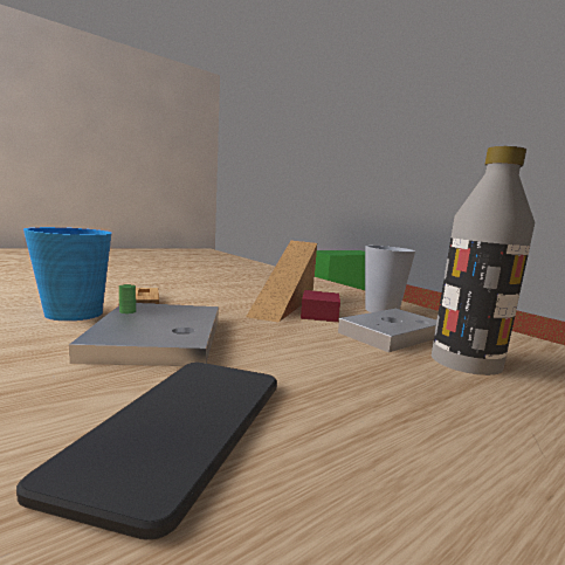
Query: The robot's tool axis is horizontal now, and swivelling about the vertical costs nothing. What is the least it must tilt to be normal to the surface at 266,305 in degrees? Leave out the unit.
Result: 62
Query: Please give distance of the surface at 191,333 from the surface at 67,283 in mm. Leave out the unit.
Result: 142
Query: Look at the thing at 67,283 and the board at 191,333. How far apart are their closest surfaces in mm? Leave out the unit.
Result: 20
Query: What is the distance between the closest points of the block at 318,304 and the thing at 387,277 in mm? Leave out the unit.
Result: 43
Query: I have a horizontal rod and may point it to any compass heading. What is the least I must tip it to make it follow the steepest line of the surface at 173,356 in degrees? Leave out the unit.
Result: 90
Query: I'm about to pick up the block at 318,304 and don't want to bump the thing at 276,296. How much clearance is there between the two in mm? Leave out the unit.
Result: 6
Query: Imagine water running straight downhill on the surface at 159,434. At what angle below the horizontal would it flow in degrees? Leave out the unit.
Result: 0
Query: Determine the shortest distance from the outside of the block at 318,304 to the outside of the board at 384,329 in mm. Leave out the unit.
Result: 28
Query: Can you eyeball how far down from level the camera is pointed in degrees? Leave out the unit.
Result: 11
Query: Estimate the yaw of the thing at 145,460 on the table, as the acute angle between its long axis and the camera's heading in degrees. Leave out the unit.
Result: 16
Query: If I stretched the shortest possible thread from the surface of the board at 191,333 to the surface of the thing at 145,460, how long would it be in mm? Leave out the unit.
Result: 9
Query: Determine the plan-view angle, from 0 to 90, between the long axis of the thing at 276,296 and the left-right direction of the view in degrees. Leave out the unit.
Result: 71
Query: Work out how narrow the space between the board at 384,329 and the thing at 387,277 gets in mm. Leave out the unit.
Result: 25
